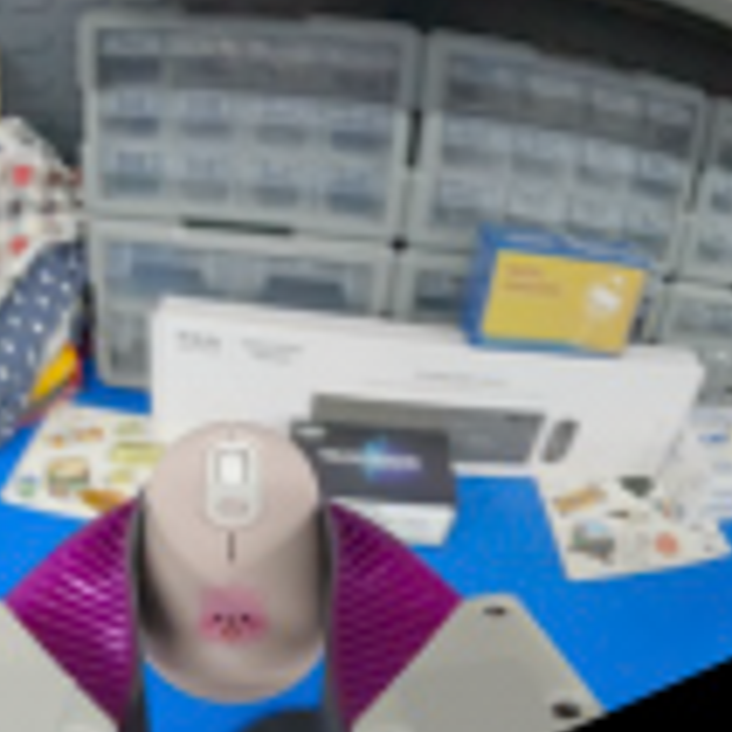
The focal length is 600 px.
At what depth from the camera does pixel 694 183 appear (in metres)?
0.51

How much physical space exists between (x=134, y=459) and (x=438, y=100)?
42.1 centimetres

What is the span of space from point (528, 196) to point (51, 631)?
1.677ft

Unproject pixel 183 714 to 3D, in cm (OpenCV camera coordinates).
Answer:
(-10.3, 23.7, 34.0)

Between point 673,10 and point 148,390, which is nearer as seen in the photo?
point 673,10

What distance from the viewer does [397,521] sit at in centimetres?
49.3

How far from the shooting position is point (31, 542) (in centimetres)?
42.5

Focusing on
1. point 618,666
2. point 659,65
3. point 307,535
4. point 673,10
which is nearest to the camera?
point 307,535

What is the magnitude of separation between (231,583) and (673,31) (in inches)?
28.50

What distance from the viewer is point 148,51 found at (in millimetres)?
431

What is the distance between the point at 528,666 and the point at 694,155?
0.56 metres

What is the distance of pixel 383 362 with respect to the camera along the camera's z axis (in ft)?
1.72

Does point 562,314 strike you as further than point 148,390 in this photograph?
No

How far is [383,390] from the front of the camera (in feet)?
1.76

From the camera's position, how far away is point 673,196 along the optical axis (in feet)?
1.70

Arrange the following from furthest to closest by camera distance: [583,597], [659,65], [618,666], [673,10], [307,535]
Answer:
[659,65] → [583,597] → [618,666] → [673,10] → [307,535]

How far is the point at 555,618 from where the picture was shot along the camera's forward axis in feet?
1.49

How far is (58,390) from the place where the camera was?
22.42 inches

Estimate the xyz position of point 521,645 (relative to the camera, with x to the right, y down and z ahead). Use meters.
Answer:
(0.029, 0.049, 0.095)

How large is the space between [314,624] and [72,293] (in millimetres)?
497

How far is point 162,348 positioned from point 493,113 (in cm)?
35.2

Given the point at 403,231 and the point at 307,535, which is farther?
the point at 403,231

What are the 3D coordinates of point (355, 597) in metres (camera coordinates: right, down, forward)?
(0.000, 0.047, 0.117)
